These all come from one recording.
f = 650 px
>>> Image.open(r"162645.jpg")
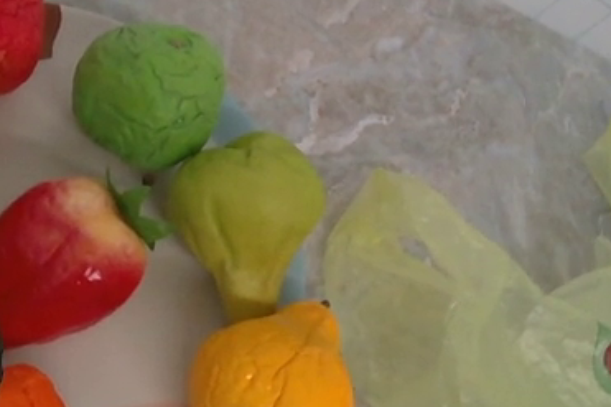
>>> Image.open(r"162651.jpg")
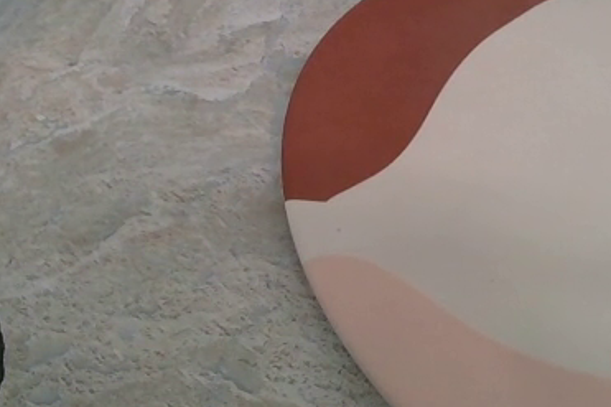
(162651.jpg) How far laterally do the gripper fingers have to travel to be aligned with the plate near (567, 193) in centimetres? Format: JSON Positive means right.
{"right_cm": 8}
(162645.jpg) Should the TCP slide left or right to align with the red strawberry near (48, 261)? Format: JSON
{"value": "left"}
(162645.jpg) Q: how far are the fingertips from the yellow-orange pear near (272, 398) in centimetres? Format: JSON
{"value_cm": 16}
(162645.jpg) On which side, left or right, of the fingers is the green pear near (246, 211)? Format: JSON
{"value": "left"}
